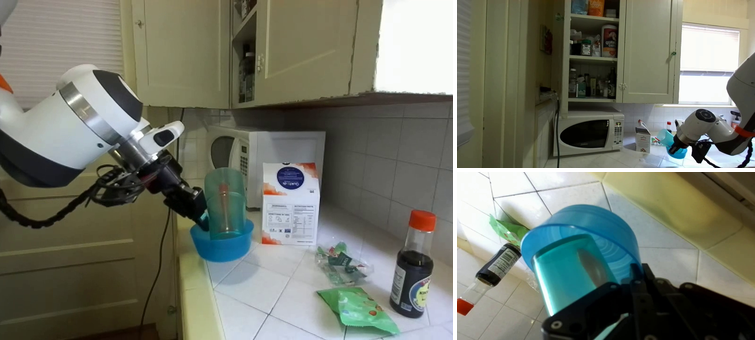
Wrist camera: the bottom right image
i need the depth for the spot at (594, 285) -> Around 0.146 meters.
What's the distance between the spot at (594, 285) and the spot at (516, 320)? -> Looks like 0.499 meters.
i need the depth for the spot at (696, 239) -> Depth: 0.217 meters.
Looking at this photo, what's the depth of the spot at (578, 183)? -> That's 0.215 meters.
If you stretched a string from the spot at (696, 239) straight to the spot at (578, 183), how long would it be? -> Straight line: 0.164 meters.
